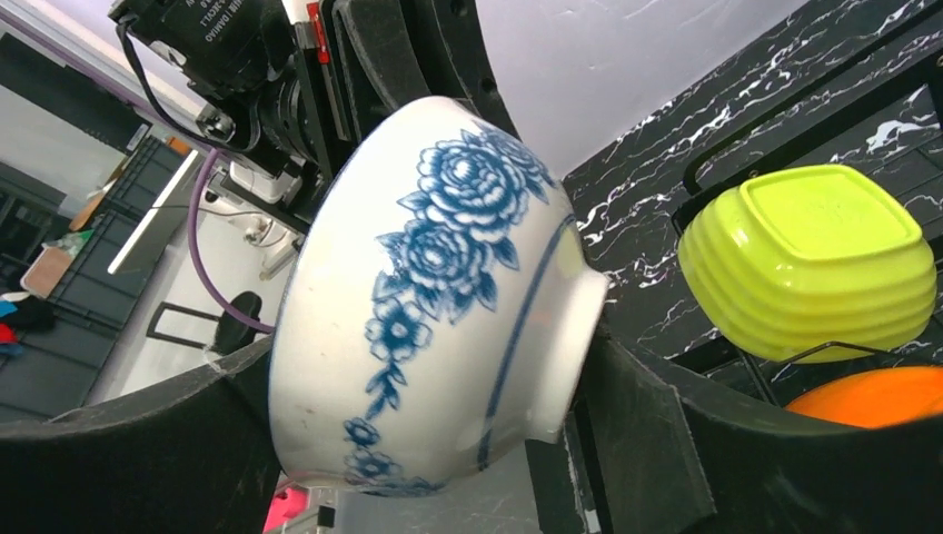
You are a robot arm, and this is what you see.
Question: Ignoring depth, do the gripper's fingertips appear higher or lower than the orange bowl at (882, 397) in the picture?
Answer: higher

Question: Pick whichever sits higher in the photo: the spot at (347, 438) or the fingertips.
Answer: the fingertips

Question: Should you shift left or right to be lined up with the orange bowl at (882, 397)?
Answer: right

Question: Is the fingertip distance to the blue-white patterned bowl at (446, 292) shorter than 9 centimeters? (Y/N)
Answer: Y

